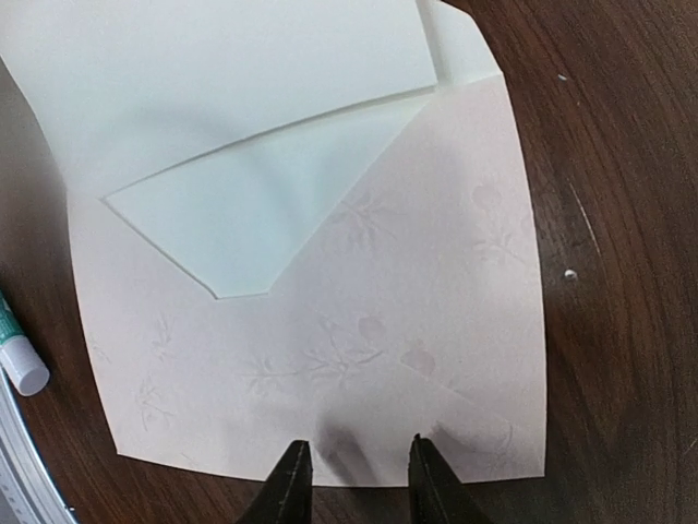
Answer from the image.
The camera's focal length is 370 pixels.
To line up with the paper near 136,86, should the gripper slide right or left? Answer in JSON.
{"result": "left"}

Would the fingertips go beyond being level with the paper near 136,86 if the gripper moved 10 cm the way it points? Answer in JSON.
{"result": true}

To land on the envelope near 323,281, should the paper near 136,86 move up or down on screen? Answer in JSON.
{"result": "down"}

